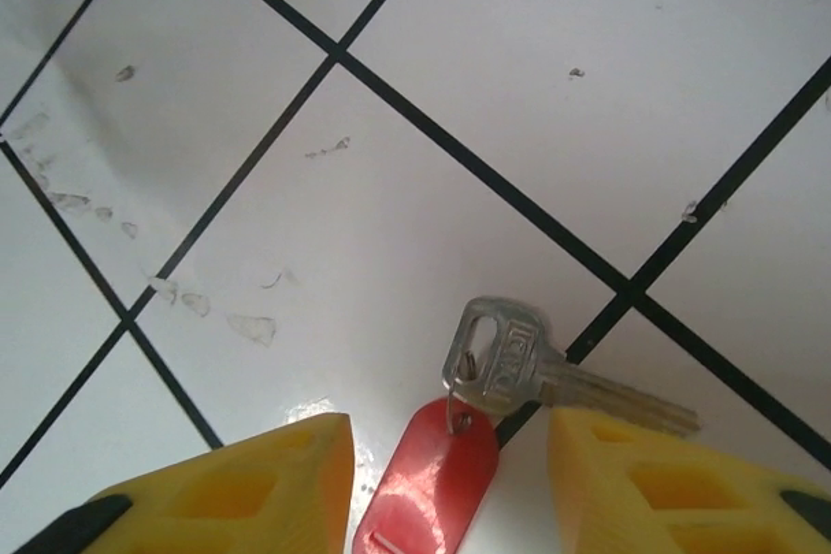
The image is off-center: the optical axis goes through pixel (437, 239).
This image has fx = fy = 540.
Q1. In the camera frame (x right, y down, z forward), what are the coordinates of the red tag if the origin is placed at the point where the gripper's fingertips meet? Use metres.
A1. (-0.003, 0.018, 0.024)

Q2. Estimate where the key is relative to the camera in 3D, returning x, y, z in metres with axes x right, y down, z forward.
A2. (0.015, 0.026, 0.121)

